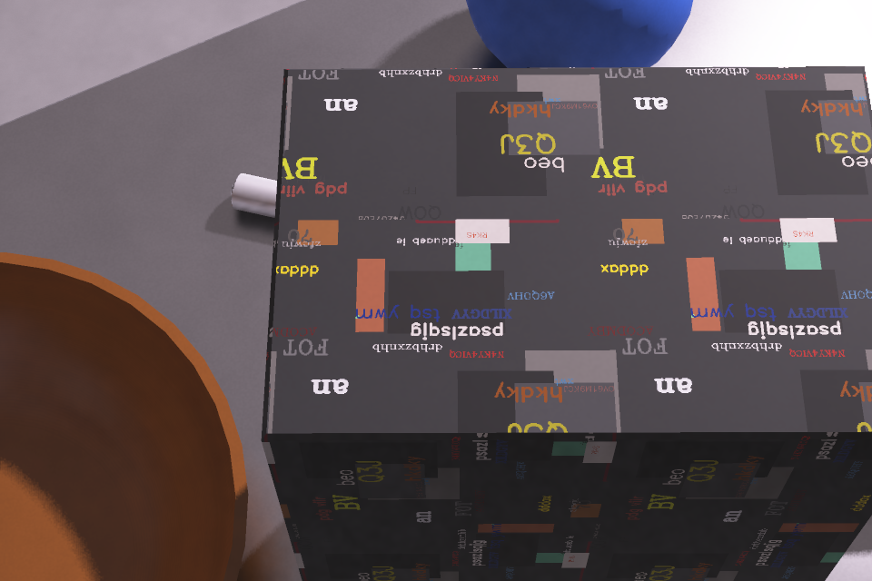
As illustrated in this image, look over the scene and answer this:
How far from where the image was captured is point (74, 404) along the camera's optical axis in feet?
1.30

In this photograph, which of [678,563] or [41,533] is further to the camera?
[41,533]

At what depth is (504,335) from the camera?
0.22 metres

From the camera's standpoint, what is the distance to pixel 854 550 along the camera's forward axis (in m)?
0.38

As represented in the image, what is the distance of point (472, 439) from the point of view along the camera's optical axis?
216mm

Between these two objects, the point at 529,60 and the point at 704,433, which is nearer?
the point at 704,433

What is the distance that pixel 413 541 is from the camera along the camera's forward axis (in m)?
0.26

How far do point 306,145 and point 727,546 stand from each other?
0.323 feet

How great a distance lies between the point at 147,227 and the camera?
0.43 metres

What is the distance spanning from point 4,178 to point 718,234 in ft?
0.89

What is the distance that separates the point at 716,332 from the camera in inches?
8.76

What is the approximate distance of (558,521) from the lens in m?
0.25

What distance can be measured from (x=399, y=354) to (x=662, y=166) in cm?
5.2

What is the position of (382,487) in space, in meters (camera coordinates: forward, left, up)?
(0.232, 0.008, -0.030)

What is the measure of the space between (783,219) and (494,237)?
4.5 cm

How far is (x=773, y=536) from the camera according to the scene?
25.3 cm

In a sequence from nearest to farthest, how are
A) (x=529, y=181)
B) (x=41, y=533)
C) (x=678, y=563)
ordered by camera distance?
(x=529, y=181) < (x=678, y=563) < (x=41, y=533)

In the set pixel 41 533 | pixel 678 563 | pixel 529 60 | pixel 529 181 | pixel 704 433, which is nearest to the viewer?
pixel 704 433

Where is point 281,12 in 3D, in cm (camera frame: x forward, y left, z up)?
(46.8, 4.8, 8.7)

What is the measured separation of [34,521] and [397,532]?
0.17 metres

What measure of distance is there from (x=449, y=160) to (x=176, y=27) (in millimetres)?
1098

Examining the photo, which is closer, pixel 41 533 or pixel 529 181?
pixel 529 181

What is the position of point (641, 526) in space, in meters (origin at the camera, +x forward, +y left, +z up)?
(0.248, -0.034, -0.039)
